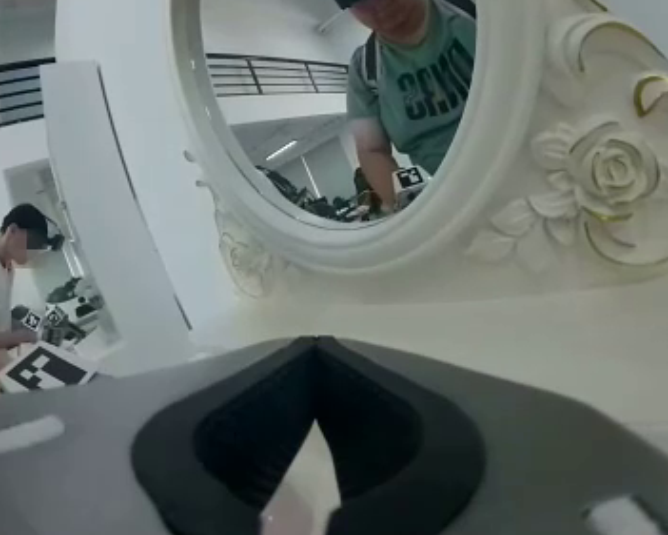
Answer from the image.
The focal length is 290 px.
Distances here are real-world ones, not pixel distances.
point (530, 271) to point (198, 235) dist: 634 mm
distance between point (50, 151) and point (533, 35): 1370 mm
sensor-to-point (530, 271) distance: 230 mm
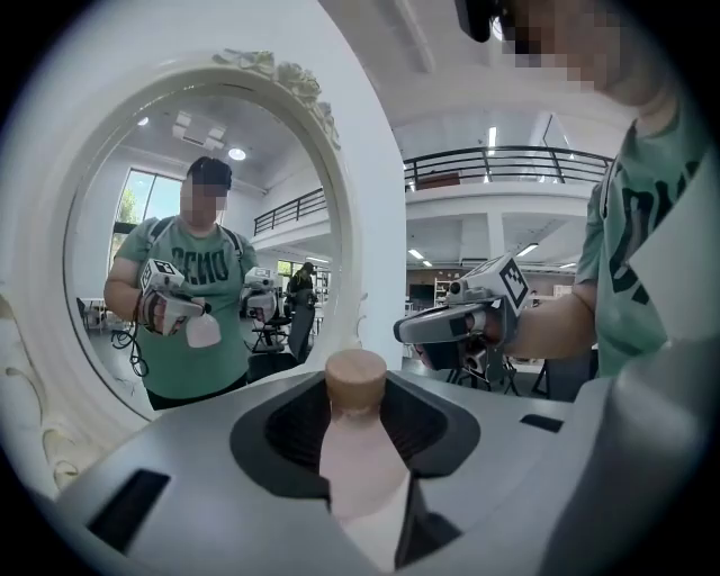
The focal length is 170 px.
point (350, 291) to point (387, 291) dist: 296 mm
distance between point (354, 410) and point (273, 219): 5443 mm
sensor-to-point (387, 291) distance: 667 mm
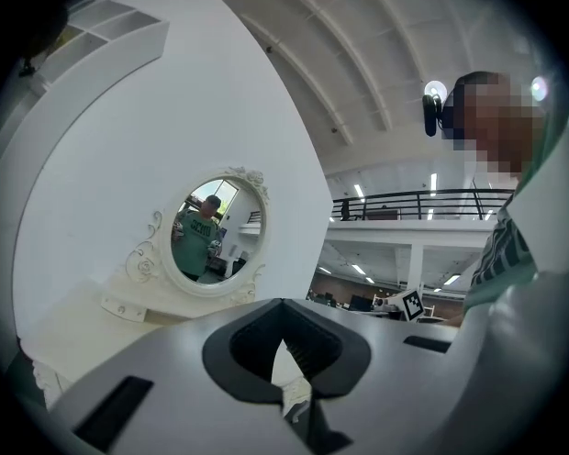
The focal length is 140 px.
point (283, 126) to point (305, 136) dist: 295 mm
distance between point (389, 147) and point (368, 242): 3661 mm
sensor-to-point (398, 254) distance: 2624 mm
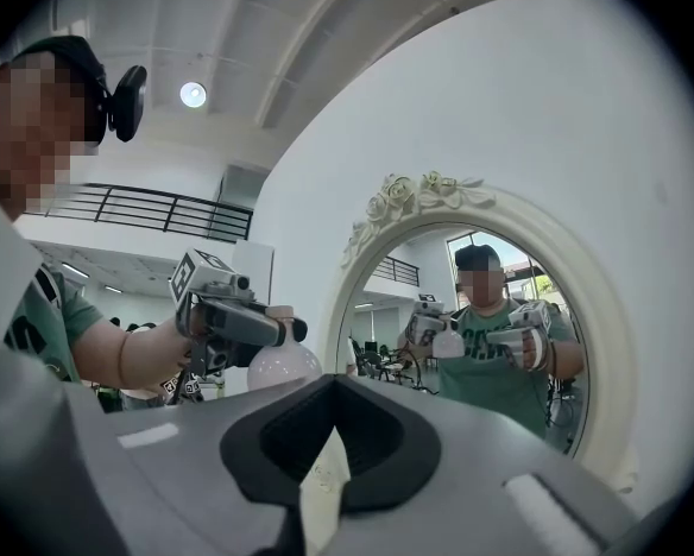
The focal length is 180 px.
point (235, 371) to point (273, 302) dist: 473 mm
distance between point (346, 317) and point (377, 234): 204 mm
sensor-to-point (377, 234) distance: 324 mm
